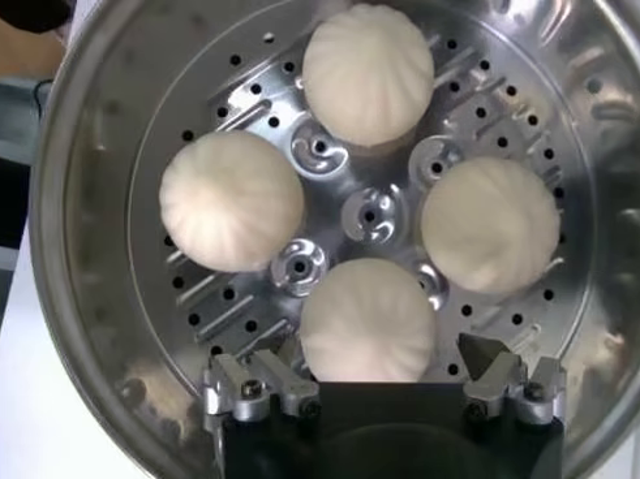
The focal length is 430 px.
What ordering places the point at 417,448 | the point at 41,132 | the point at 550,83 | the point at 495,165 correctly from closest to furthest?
the point at 417,448 < the point at 41,132 < the point at 495,165 < the point at 550,83

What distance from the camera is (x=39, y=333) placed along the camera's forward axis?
16.13 inches

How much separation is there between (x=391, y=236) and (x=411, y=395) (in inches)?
4.66

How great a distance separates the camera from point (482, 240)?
211 millimetres

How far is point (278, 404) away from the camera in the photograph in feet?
0.504

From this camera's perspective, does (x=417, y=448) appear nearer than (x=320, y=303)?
Yes

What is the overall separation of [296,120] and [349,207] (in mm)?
63

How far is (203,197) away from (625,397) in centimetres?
21.2

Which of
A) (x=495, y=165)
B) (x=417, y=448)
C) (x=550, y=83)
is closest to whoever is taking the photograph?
(x=417, y=448)

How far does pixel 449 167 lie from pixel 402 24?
85 millimetres

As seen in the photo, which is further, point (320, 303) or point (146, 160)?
point (146, 160)

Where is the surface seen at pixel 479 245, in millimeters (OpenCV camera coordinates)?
(82, 3, 213)

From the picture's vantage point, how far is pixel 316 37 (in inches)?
9.52

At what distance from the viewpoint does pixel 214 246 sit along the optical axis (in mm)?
221

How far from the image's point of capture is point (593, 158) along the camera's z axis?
0.236m

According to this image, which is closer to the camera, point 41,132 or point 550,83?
point 41,132

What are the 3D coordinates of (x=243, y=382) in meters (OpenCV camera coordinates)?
(-0.027, 0.051, 0.154)

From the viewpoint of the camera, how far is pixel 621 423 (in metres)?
0.171

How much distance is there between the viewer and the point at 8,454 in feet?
1.324

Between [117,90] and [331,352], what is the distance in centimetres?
17.1

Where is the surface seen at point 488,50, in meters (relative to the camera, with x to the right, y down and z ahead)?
(0.105, -0.118, 0.256)

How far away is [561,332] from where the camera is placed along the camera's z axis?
0.244 meters

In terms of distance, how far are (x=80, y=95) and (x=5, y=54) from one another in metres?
1.243
